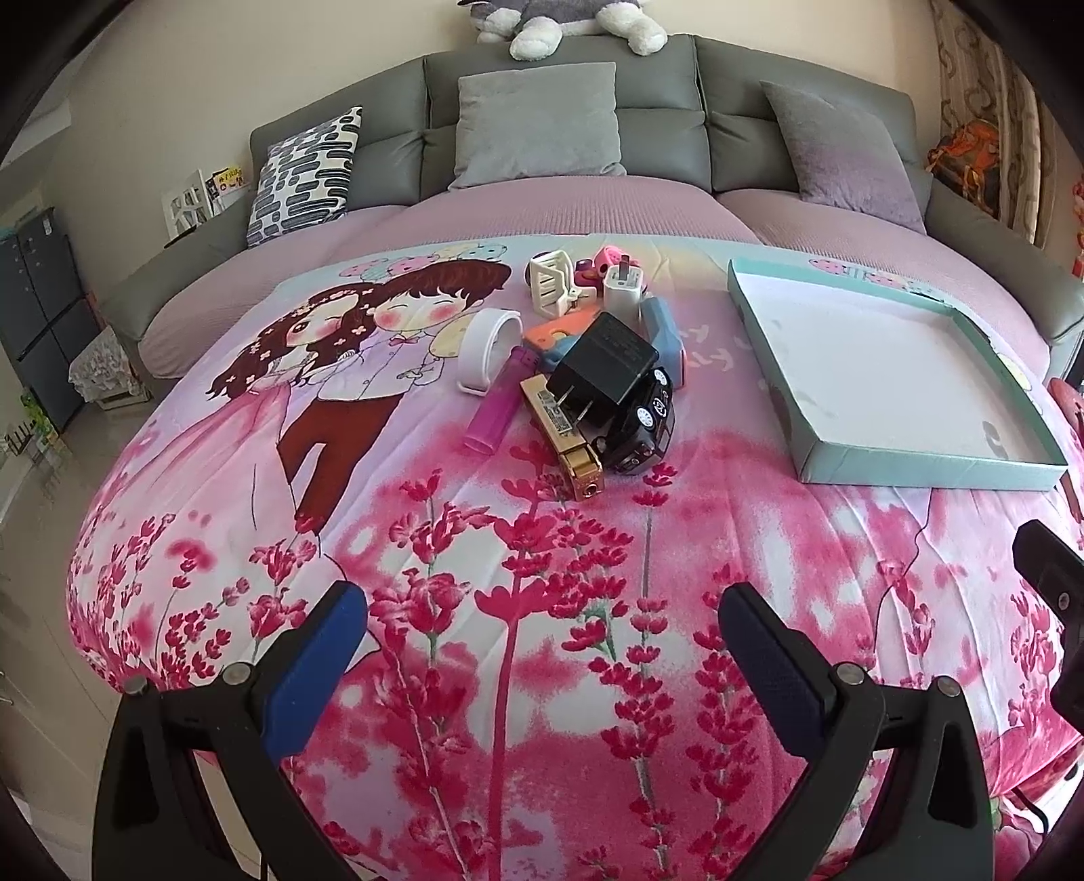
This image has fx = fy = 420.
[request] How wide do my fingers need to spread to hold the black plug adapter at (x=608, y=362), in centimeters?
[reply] Maybe 3.8 cm.
